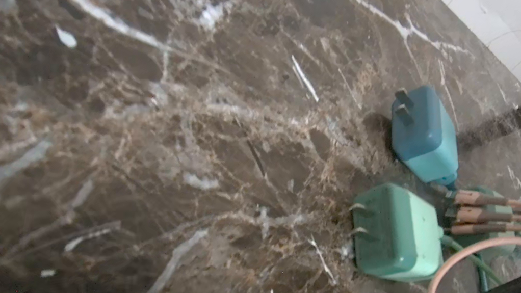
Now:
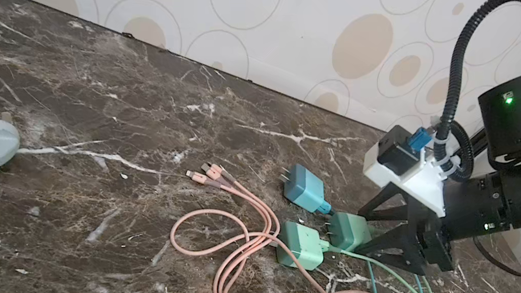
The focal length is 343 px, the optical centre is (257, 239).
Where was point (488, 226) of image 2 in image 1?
moved
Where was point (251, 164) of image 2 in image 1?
[341, 65]
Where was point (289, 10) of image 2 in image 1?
out of view
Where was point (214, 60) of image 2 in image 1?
out of view
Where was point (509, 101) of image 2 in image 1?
moved
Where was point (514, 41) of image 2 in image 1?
out of view
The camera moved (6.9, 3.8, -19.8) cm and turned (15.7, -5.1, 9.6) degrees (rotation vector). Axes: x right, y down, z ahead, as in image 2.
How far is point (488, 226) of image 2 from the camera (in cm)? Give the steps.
Same point in image 1: it moved, so can't triangulate
Depth ≈ 31.8 cm
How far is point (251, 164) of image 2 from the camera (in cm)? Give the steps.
Same point in image 1: (341, 65)
Lens distortion: small, but non-square pixels can throw off triangulation
Depth ≈ 43.1 cm
